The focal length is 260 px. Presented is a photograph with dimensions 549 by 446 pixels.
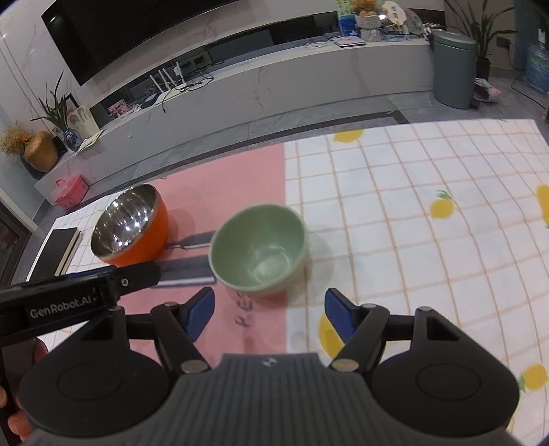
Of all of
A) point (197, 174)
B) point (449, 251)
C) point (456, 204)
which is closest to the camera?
point (449, 251)

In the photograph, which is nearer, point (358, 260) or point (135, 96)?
point (358, 260)

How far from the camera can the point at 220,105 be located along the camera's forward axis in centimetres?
124.0

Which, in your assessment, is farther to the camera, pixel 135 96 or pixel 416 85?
pixel 135 96

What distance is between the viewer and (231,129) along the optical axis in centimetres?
134.2

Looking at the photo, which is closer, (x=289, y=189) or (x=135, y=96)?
(x=289, y=189)

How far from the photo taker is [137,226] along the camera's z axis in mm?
337

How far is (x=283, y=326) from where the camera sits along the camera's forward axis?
0.23 m

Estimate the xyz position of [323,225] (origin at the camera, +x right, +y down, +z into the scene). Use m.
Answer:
(0.060, -0.007, 0.289)

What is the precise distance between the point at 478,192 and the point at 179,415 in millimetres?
359

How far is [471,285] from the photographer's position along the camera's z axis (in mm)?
192

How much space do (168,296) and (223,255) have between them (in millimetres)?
102

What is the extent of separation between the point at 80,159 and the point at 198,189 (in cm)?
165.7

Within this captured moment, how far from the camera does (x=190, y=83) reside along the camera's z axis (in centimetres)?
122.4

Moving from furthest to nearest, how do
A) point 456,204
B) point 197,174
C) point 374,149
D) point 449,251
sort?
point 197,174
point 374,149
point 456,204
point 449,251

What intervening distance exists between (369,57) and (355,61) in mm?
80

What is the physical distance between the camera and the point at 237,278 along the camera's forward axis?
252 mm

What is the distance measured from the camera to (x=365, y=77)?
109.7 cm

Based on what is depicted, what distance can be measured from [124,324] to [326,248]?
0.739 feet

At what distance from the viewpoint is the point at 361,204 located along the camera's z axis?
0.29m

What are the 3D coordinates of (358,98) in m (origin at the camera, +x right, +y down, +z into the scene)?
(0.468, -0.710, 1.192)

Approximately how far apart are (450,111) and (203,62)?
136.9 cm

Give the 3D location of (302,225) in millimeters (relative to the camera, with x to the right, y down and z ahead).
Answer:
(29, -6, 231)
